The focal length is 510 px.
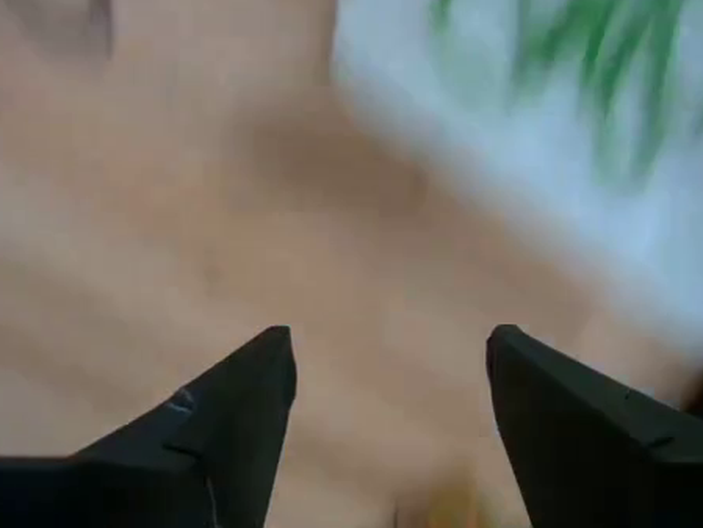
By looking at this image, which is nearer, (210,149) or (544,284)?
(210,149)

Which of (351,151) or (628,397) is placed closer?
(628,397)

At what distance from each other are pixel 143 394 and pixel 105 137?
0.15m

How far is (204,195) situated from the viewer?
0.26 metres

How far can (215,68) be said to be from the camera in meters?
0.23

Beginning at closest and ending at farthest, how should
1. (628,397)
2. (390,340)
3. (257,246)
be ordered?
(628,397) → (257,246) → (390,340)

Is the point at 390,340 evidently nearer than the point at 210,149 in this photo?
No

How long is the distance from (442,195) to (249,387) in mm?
200

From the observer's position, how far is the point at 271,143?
248mm

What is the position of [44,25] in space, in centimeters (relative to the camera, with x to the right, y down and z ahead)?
(-13.8, -10.7, 22.8)

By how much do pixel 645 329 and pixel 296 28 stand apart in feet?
0.80

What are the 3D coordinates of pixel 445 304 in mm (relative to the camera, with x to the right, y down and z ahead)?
(51, 22, 278)

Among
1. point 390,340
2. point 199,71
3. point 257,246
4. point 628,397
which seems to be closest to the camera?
point 628,397

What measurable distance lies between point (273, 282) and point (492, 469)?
0.18 m

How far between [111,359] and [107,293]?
1.62 inches

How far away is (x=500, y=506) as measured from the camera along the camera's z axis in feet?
1.07

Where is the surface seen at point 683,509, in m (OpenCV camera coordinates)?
(0.036, 0.027, 0.055)

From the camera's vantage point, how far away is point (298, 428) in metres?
0.31

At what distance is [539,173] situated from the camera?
0.813 feet

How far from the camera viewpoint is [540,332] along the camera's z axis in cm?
28.5

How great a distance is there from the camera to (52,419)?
30.3 centimetres

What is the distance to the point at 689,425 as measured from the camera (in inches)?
2.58

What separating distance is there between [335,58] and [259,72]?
3.6 centimetres
